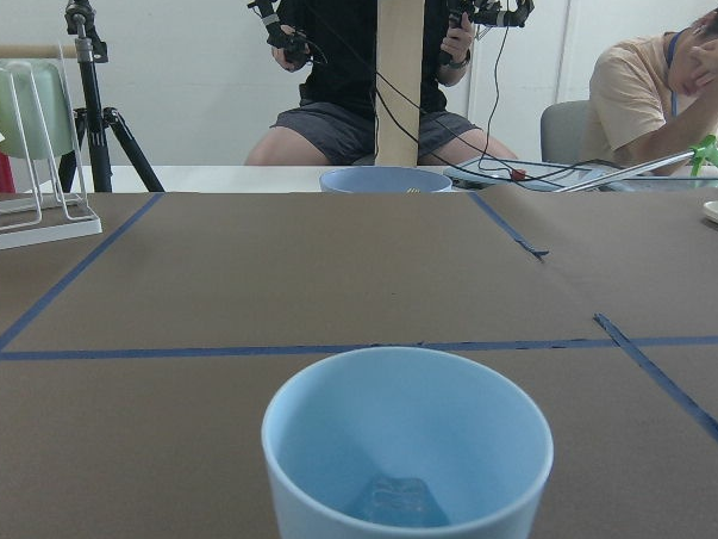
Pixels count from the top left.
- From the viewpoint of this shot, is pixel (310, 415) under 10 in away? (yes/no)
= yes
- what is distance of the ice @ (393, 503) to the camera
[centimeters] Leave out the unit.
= 17.6
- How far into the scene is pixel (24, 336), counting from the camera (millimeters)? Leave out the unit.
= 361
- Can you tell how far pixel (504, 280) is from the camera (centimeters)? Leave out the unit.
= 45.8
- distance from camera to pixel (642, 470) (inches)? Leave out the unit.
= 10.0
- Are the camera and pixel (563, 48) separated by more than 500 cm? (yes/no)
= no
